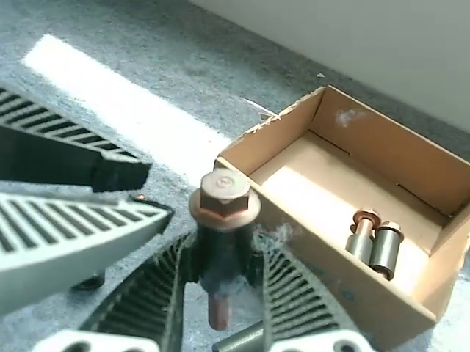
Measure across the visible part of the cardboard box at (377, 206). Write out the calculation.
True span: about 16.7 cm
Opposite edges: (285, 109), (453, 286)
Apparent span = sqrt((453 - 285)^2 + (286 - 109)^2) = 244 px
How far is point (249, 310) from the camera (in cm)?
20.2
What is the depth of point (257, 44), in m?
0.467
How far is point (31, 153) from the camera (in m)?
0.092
